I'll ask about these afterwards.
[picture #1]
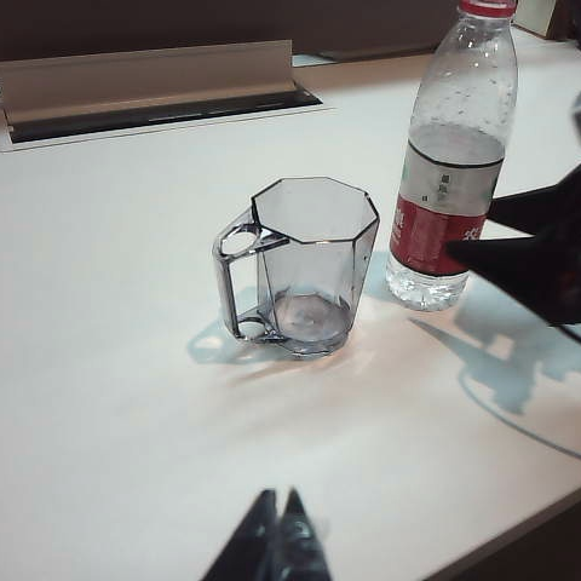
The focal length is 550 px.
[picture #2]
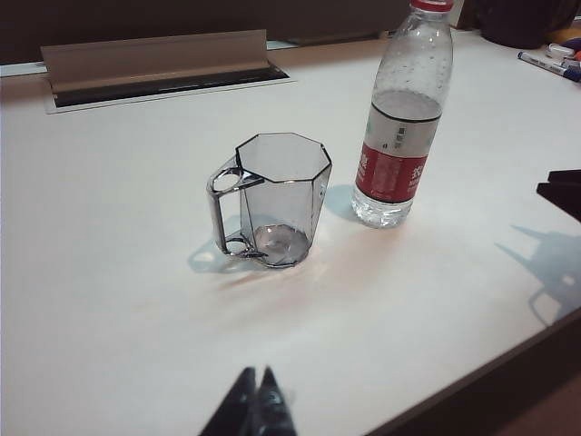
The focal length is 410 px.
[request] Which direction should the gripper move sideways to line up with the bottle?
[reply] right
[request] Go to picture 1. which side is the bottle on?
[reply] right
